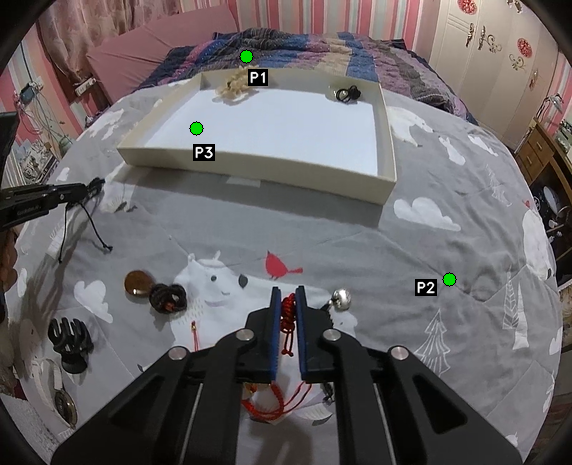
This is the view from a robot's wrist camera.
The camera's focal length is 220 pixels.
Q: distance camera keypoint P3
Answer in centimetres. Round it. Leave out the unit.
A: 26
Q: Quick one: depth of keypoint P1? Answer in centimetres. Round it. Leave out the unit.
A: 106
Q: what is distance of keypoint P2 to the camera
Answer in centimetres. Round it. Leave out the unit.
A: 15
